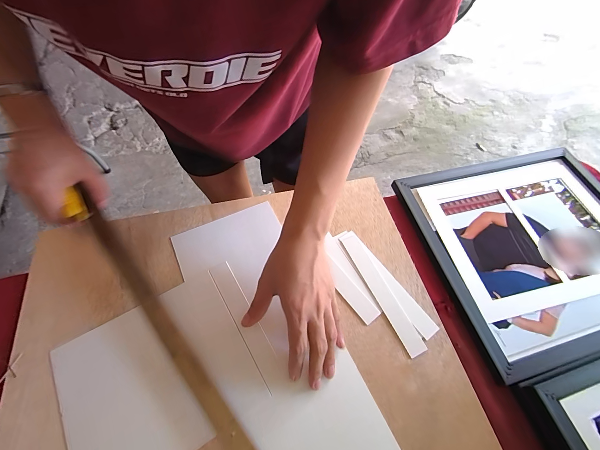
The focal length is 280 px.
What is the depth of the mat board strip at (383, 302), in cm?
37.8
